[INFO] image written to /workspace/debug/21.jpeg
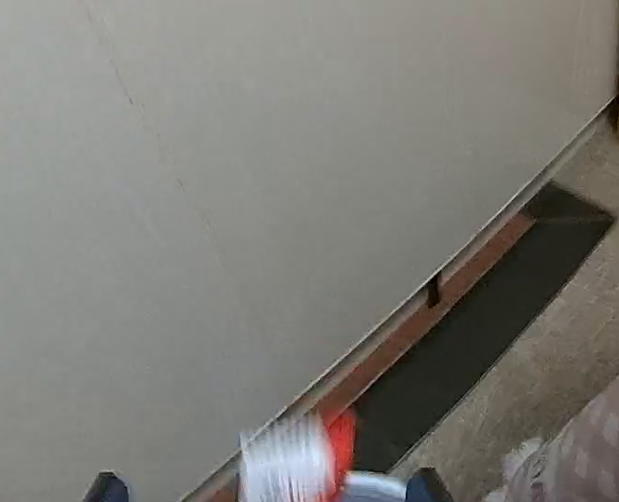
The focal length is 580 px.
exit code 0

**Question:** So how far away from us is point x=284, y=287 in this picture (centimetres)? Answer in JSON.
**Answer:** {"result_cm": 62.3}

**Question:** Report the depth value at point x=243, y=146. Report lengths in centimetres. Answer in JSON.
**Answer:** {"result_cm": 50.3}

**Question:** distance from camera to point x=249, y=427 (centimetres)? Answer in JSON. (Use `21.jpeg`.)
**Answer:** {"result_cm": 69.5}

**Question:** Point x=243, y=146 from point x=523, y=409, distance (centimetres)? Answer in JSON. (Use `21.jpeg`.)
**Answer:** {"result_cm": 52.0}

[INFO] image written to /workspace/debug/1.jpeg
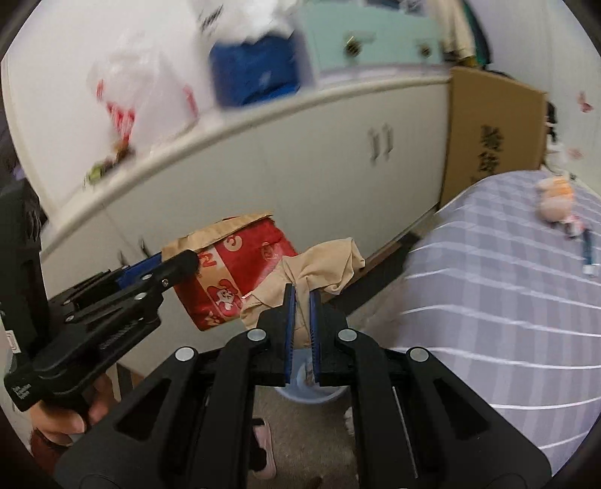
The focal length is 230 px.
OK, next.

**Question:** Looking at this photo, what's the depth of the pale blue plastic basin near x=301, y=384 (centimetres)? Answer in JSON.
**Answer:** {"result_cm": 67.8}

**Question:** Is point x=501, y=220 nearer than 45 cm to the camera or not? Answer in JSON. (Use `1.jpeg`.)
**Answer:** {"result": true}

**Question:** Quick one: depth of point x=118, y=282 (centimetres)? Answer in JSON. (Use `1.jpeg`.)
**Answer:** {"result_cm": 12.6}

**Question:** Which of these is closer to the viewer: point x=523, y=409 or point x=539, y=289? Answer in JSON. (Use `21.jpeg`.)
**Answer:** {"result": "point x=523, y=409"}

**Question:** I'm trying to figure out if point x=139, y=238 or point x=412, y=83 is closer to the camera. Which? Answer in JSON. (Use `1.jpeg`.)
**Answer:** {"result": "point x=139, y=238"}

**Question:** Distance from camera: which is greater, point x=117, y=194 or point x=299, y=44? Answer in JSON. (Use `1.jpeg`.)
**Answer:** {"result": "point x=299, y=44"}

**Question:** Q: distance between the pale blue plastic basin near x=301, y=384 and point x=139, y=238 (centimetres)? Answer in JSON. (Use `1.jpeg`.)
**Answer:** {"result_cm": 67.4}

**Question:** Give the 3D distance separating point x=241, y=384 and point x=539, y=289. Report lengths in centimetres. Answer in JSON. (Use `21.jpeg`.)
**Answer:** {"result_cm": 50.8}

